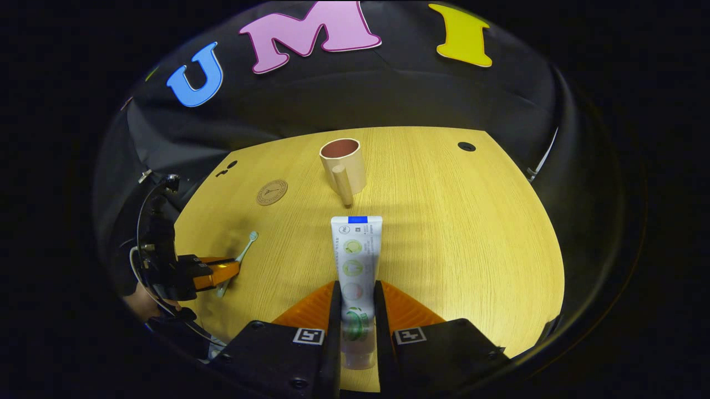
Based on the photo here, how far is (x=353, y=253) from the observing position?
4.68 inches

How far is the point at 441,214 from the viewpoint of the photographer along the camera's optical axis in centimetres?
29.9

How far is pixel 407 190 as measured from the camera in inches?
13.86

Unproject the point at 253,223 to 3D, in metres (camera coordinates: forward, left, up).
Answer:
(0.358, 0.233, -0.050)

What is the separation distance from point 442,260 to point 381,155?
1.079 ft

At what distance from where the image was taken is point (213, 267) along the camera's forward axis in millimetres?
220

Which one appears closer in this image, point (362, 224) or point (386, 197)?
point (362, 224)

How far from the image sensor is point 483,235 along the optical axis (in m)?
0.252

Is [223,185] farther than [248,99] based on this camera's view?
Yes

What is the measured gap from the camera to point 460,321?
0.061 m

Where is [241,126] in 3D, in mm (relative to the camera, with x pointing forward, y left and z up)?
(534, 455, 353)

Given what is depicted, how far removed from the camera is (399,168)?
1.322ft

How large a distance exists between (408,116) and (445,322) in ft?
1.943

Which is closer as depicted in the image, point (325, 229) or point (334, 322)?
point (334, 322)

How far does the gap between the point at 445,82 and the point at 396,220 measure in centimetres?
46.5

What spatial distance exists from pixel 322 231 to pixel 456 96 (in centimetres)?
56.3

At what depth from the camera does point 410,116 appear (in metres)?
0.491
